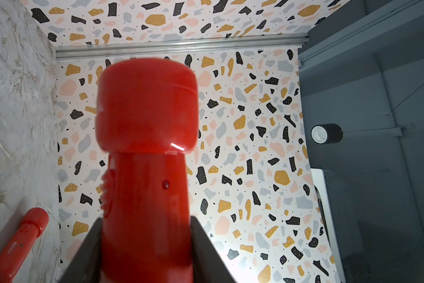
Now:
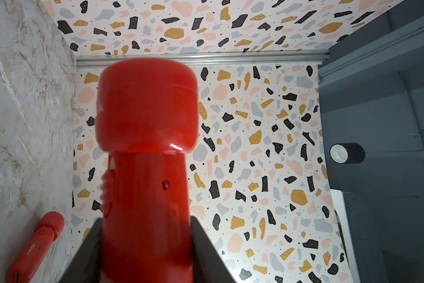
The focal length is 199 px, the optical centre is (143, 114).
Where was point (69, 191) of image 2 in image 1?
[55, 186]
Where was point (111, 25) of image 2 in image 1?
[89, 12]
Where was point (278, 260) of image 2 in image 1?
[263, 238]
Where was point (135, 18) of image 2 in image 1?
[114, 5]
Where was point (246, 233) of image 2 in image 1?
[233, 215]
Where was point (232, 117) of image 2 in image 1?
[217, 103]
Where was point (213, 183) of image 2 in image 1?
[200, 169]
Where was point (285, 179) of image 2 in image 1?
[269, 161]
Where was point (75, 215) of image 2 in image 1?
[63, 210]
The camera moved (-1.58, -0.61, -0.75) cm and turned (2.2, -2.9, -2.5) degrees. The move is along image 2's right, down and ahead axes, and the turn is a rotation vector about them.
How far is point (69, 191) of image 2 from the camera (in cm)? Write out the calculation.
In image 1: (55, 186)
Lens distortion: small, but non-square pixels can throw off triangulation
Depth ≈ 56.9 cm
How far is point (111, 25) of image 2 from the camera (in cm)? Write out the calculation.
In image 1: (89, 12)
Lens distortion: small, but non-square pixels can throw off triangulation
Depth ≈ 56.4 cm
